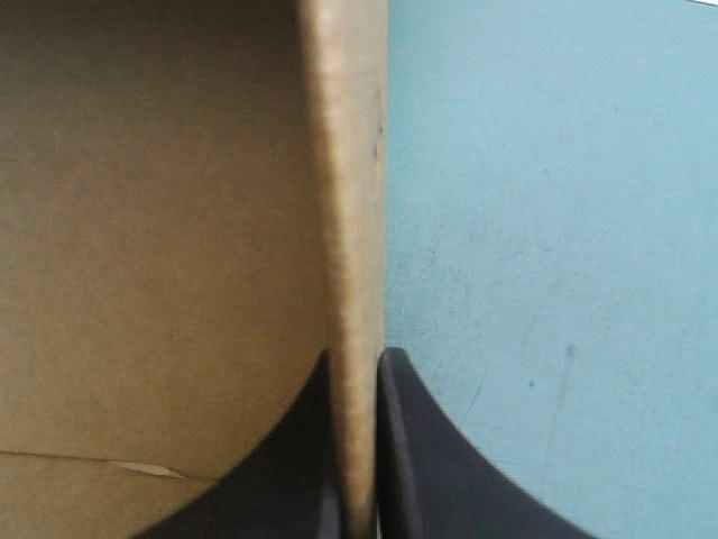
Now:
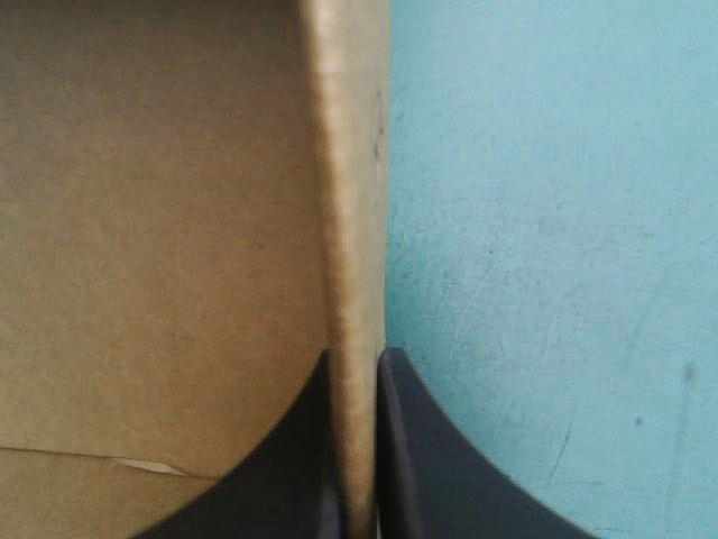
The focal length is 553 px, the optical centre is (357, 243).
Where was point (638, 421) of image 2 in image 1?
[531, 383]
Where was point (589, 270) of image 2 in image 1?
[504, 271]
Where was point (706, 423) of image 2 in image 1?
[580, 388]
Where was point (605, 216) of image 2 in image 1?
[519, 233]
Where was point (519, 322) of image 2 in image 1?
[450, 305]
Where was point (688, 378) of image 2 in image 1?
[569, 355]
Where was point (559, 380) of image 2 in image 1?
[475, 349]
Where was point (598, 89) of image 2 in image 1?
[521, 143]
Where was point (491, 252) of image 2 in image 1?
[434, 252]
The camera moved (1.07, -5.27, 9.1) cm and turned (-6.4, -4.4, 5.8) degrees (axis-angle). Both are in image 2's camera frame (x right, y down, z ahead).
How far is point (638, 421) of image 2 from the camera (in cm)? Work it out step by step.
Same point in image 1: (531, 383)
Lens distortion: small
Without the rotation = (531, 383) rotated by (6.4, 4.4, -5.8) degrees = (585, 301)
Shift in y = 301 - 421 = -120 px
Pixels from centre = 301 - 243 = 58 px
Depth = (focal length * move down - pixels from centre * move ahead) / shift = (553 * (-5.27) - 58 * 9.1) / (-120) = (-2914.31 - 527.8) / (-120) = -3442.11 / (-120) = 28.7 cm
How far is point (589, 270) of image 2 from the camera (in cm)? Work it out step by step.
Same point in image 1: (504, 271)
Lens distortion: small
Without the rotation = (504, 271) rotated by (6.4, 4.4, -5.8) degrees = (550, 192)
Shift in y = 192 - 270 = -78 px
Pixels from centre = 192 - 243 = -51 px
Depth = (focal length * move down - pixels from centre * move ahead) / shift = (553 * (-5.27) - (-51) * 9.1) / (-78) = (-2914.31 - (-464.1)) / (-78) = -2450.21 / (-78) = 31.4 cm
